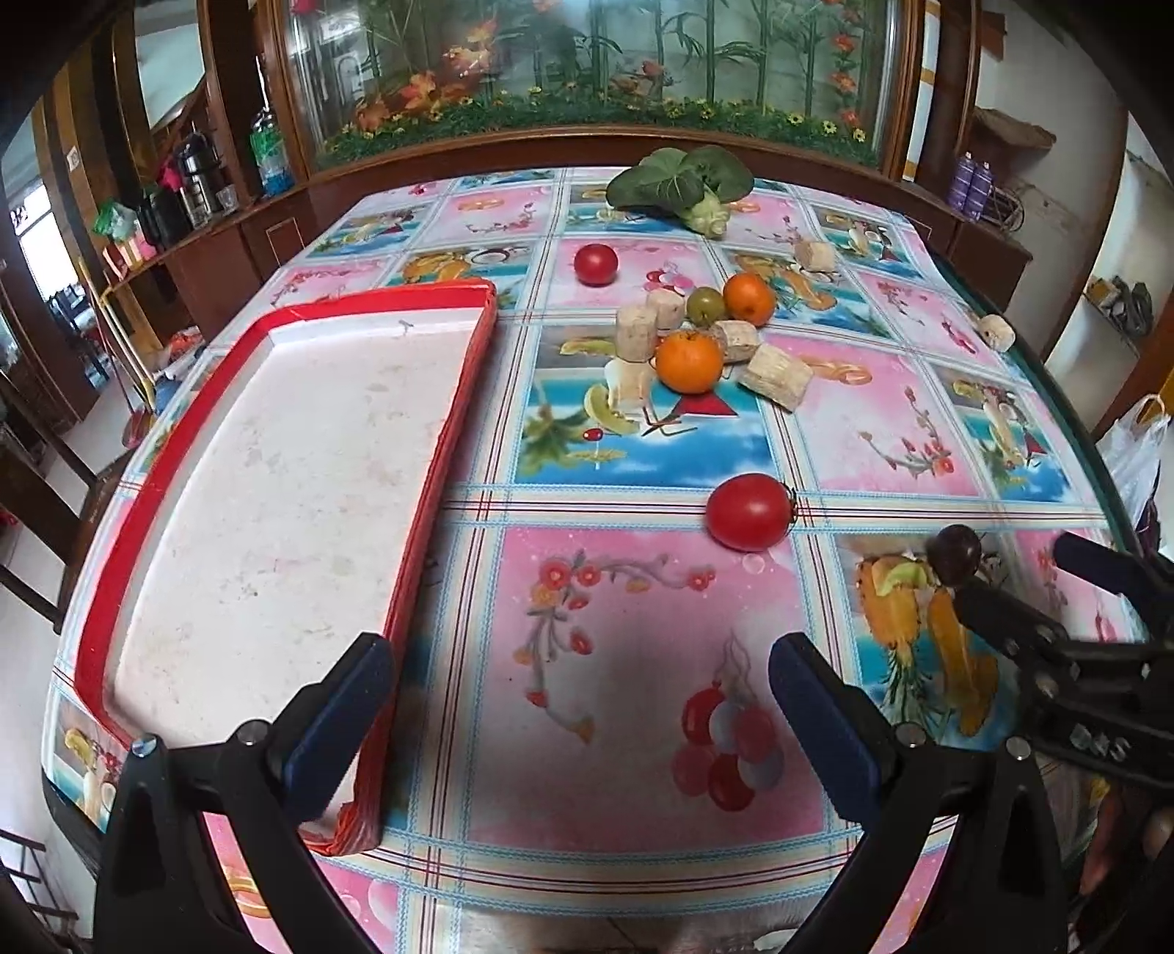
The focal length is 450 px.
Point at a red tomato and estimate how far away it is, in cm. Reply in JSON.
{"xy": [748, 511], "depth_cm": 15.7}
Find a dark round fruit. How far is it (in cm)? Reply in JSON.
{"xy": [955, 551], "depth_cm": 14.7}
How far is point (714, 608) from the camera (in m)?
0.16
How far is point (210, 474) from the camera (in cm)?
20.5
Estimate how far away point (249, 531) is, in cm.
18.1
